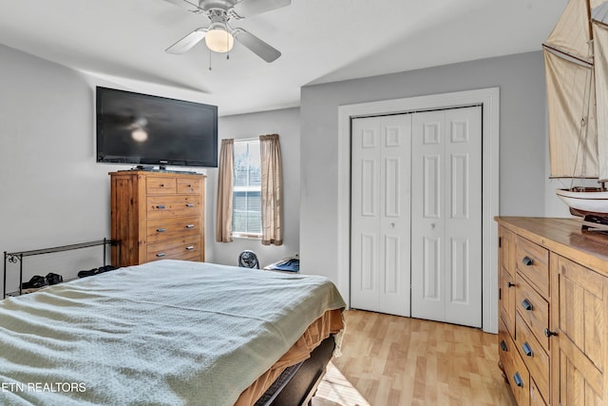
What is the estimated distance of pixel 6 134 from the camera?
105 inches

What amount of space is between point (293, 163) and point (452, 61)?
2.35 metres

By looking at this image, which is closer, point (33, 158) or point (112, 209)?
point (33, 158)

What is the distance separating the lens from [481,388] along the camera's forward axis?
1.96 metres

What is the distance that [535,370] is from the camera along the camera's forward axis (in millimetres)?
1298

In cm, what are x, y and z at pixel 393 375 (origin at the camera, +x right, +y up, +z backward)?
(61, -118, -212)

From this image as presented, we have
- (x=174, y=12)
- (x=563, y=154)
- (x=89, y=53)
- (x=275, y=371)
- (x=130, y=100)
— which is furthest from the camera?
(x=130, y=100)

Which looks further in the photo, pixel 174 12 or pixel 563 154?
pixel 174 12

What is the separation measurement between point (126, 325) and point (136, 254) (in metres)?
2.39

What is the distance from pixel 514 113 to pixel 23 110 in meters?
4.37

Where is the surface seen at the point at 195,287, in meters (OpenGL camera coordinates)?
(-0.57, -0.44, -1.62)

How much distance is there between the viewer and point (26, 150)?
9.21 ft

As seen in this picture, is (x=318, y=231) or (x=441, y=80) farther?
(x=318, y=231)

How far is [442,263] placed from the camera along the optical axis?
9.81 ft

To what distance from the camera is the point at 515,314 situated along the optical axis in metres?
1.63

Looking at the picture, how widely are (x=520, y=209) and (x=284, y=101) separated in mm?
2988

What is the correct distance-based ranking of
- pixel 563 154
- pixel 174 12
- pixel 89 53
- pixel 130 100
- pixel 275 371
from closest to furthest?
pixel 275 371, pixel 563 154, pixel 174 12, pixel 89 53, pixel 130 100

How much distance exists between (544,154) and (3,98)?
15.2ft

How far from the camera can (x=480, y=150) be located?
284 centimetres

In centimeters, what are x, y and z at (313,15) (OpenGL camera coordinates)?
(6, 130, -215)

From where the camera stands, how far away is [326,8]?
81.2 inches

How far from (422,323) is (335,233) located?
1222 millimetres

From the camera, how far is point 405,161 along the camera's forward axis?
312 centimetres
